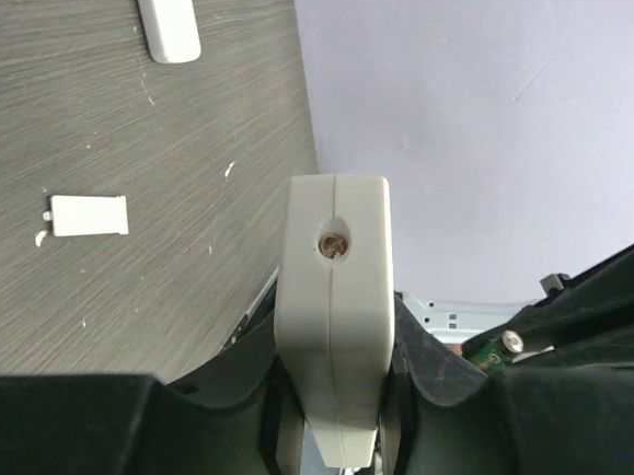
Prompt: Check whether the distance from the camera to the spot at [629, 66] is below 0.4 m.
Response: no

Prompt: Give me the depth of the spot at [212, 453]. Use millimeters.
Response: roughly 52 mm

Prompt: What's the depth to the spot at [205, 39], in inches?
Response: roughly 17.6 in

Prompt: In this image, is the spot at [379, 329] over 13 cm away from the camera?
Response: no

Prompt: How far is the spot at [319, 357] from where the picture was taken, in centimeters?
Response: roughly 8.7 cm

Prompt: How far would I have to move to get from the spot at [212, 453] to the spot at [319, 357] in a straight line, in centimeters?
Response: roughly 3.7 cm

